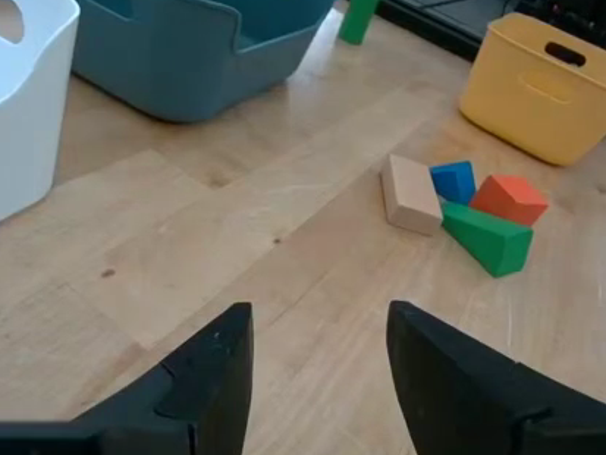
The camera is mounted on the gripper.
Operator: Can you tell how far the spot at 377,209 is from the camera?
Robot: It's about 28.9 cm away.
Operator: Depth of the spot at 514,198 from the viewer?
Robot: 29.9 cm from the camera.
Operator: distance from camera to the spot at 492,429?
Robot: I'd estimate 6.4 cm.
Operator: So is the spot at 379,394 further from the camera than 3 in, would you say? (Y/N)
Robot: Y
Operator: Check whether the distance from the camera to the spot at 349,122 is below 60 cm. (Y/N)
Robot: Y
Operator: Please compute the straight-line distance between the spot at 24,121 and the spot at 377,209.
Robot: ~19.2 cm
